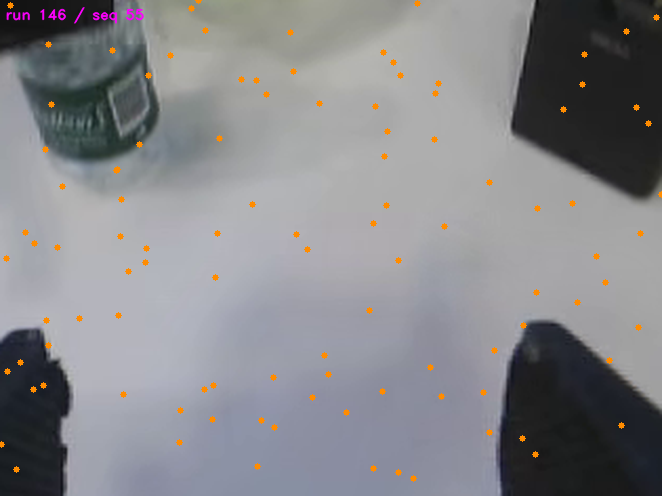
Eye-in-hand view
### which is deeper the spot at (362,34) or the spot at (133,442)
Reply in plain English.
I'd go with the spot at (362,34).

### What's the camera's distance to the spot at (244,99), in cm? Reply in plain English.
Close to 54.7 cm.

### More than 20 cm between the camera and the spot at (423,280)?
Yes

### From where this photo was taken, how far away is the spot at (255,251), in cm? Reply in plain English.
It's 49.7 cm away.

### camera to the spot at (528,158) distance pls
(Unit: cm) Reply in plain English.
Roughly 51.9 cm from the viewpoint.

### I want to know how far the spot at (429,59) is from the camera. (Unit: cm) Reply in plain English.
Approximately 55.6 cm.

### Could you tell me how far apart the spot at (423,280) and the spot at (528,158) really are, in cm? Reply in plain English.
Estimated: 8.9 cm.

